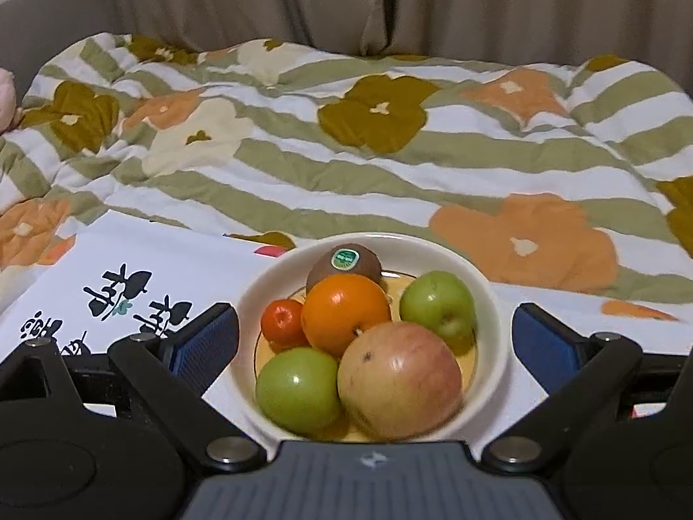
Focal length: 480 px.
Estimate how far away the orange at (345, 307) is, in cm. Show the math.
Real span ≈ 5.8 cm
Edges: (306, 336), (377, 284)
Span in the image = √((377 - 306)² + (336 - 284)²) = 88 px
Distance from the camera = focal length · real span / span in the image = 480 · 5.8 / 88 = 31.6 cm
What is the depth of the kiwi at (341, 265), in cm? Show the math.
Real span ≈ 5.2 cm
Edges: (311, 268), (380, 263)
Span in the image = √((380 - 311)² + (268 - 263)²) = 69 px
Distance from the camera = focal length · real span / span in the image = 480 · 5.2 / 69 = 36.2 cm
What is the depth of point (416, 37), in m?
1.277
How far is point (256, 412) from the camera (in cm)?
26.7
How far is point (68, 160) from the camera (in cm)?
96.4
